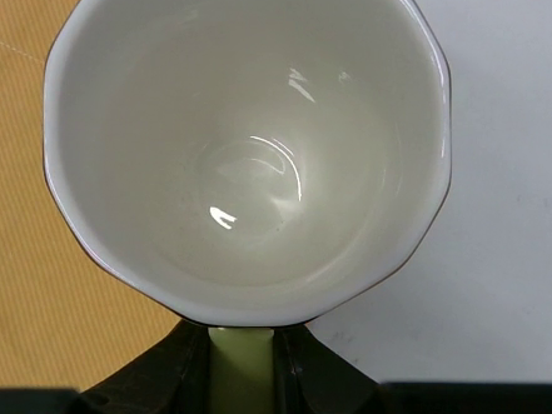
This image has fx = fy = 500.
- closest to cam between pixel <63, 183> and pixel <473, 35>? Answer in a sentence.
- Pixel <63, 183> sits closer.
- How far off is the mug located at <245, 129> from whoever took this picture? Answer in a sentence.
- That's 130 millimetres.
- Is the distance from the camera to pixel <54, 111> greater than the distance to pixel <348, 350>?
- no
- Report the point-to-point distance between the mug located at <245, 129> and pixel <63, 183>. Answer in a sentence.
- The distance is about 53 millimetres.
